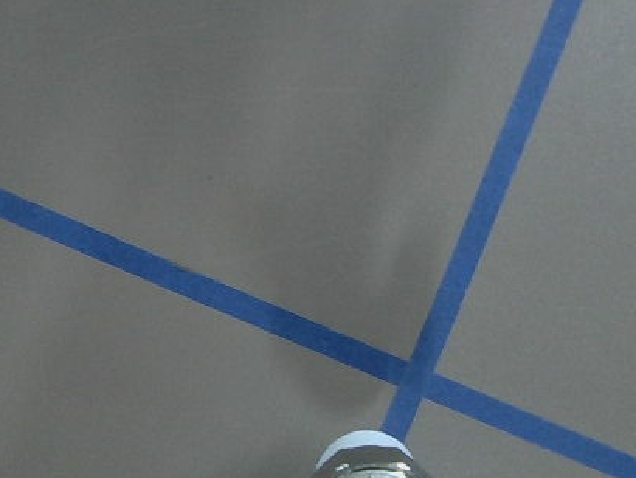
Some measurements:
From where the picture was taken, the spot at pixel (84, 356) is about 0.270 m away.
The spot at pixel (126, 36) sits 0.263 m from the camera.
From the lens, the spot at pixel (413, 31) is about 0.260 m away.
From the lens, the spot at pixel (239, 311) is about 0.267 m away.
Depth comparison of the spot at pixel (343, 446) and the spot at pixel (273, 168): the farther is the spot at pixel (273, 168).
